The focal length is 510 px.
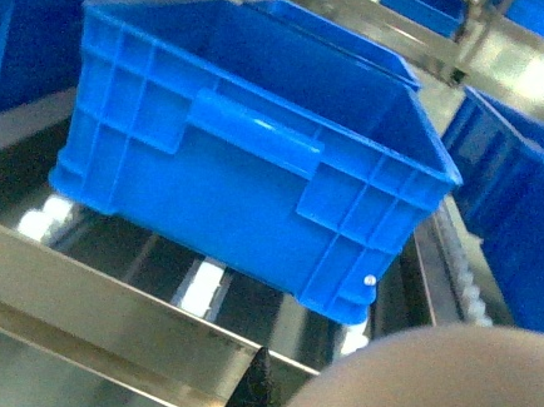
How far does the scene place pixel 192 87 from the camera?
39.2cm

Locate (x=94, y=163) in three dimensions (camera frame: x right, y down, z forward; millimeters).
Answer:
(-152, -34, 437)

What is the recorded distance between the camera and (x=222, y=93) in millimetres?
390

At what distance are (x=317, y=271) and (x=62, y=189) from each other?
0.780ft

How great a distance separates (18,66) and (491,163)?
722 millimetres

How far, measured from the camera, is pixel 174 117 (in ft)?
1.330

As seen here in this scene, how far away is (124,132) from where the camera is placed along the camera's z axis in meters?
0.416

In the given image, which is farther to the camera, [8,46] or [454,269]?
[454,269]

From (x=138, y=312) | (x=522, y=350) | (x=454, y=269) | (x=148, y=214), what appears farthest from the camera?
(x=454, y=269)

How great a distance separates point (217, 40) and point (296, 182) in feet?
1.461

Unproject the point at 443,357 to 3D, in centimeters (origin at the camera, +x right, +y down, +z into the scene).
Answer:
(2.7, 2.4, 7.8)

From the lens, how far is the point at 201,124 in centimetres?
38.7

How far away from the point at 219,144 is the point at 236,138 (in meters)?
0.027

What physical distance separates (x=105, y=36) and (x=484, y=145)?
29.25 inches

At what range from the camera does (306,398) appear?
0.273 ft

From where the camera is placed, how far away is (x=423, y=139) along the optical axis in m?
0.526

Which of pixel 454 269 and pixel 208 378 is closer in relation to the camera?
pixel 208 378

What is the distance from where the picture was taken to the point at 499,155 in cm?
85.3

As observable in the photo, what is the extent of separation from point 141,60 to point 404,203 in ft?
0.760

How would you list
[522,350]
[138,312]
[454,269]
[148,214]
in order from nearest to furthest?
[522,350]
[138,312]
[148,214]
[454,269]

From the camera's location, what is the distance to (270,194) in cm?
42.3

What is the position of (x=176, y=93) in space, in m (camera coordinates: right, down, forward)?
(-0.073, -0.084, 0.396)

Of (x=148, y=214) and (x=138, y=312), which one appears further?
(x=148, y=214)
